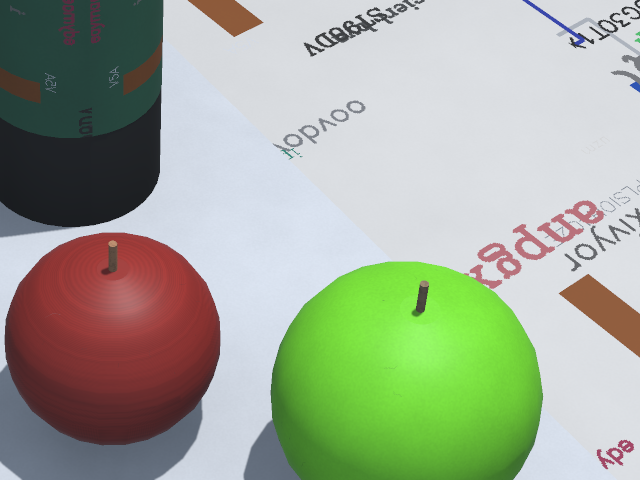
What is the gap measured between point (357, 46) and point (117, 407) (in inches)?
8.93

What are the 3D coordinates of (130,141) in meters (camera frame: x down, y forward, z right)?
(-0.032, 0.602, -0.062)

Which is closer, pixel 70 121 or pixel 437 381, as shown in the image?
pixel 437 381

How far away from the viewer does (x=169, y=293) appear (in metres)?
0.525

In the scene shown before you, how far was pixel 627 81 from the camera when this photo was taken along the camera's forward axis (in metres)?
0.696

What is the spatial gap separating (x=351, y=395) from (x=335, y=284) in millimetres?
41

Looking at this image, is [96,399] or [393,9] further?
[393,9]

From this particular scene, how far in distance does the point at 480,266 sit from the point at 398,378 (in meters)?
0.134

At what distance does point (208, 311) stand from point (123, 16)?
98 millimetres

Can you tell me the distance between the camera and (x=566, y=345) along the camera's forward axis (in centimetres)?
59.7

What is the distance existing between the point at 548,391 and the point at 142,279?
141mm

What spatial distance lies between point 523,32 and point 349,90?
0.079m

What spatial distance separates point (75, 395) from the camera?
0.518m

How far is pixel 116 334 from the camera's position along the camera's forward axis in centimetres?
51.4

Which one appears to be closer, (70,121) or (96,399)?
(96,399)

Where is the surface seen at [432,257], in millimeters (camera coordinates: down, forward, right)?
(6, 621, 38)

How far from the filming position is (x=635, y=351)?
59.7 cm

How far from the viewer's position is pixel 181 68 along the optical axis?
0.681 metres

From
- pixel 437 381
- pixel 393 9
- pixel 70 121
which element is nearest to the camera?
pixel 437 381

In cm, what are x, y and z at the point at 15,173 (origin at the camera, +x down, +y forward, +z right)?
(-2.2, 60.7, -10.0)

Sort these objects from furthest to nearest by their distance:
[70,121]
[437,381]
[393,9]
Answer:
[393,9], [70,121], [437,381]

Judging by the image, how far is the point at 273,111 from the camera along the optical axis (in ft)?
2.191

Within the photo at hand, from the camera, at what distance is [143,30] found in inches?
22.65
